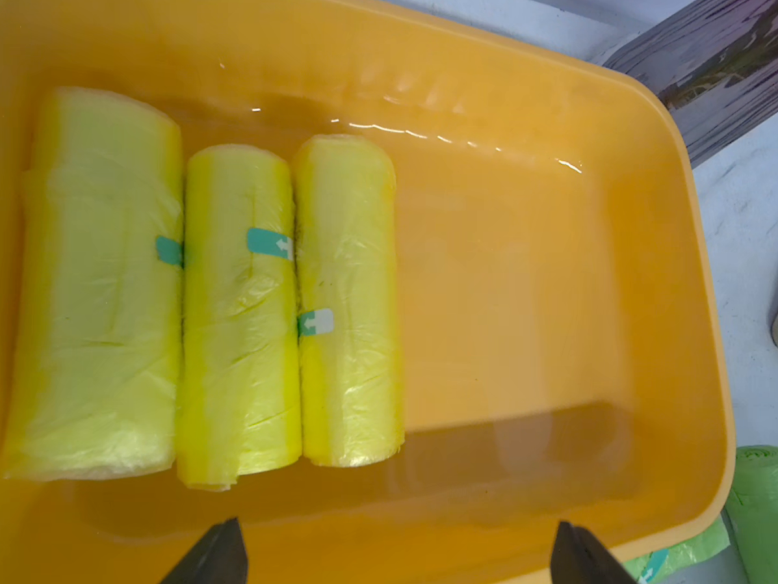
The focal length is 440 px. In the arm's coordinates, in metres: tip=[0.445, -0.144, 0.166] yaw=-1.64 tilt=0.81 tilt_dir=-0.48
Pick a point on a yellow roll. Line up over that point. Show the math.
Yellow roll: pixel (90, 424)
Spot straight below the gripper: (312, 480)
Error right in the picture ≈ -0.084 m
Error up in the picture ≈ 0.026 m
Picture right, in the arm's axes = (cos(yaw), sin(yaw)) = (cos(-1.64), sin(-1.64)) = (-0.069, -0.998)
Picture up, in the arm's axes = (-sin(yaw), cos(yaw)) = (0.998, -0.069)
Move = error right * picture right + error up * picture up = -0.084 * (-0.069, -0.998) + 0.026 * (0.998, -0.069) = (0.032, 0.082) m
Goal = tip + move = (0.445, -0.144) + (0.032, 0.082) = (0.477, -0.062) m
Distance to move = sqrt(0.032^2 + 0.082^2) = 0.088 m
Lined up before moving (within 0.02 m)? 0.088 >= 0.02, so no
